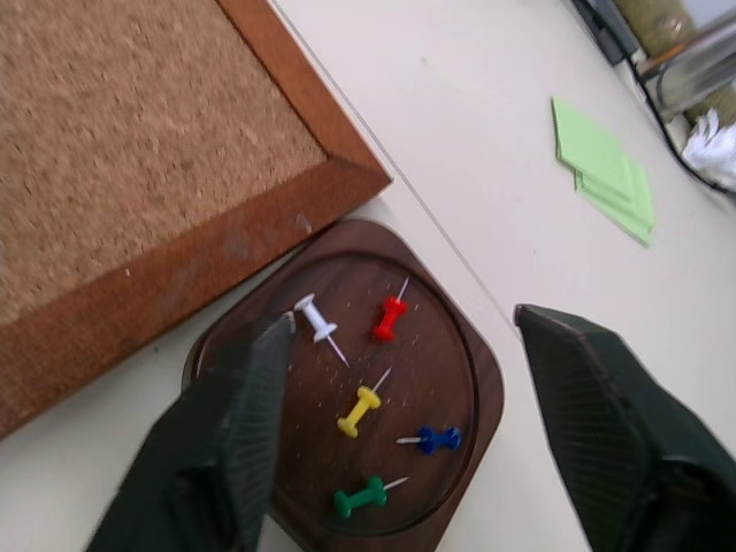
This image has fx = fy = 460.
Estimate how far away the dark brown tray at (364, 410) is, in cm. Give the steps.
True size ≈ 10.2 cm
Edge pixels: (262, 284), (450, 517)
Size in pixels = √((450 − 262)² + (517 − 284)²) = 299 px
Depth = focal length × true size ÷ size in pixels = 460 × 10.2 ÷ 299 = 15.7 cm
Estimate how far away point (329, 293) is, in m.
0.16
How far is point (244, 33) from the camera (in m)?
0.17
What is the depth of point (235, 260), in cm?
13.4
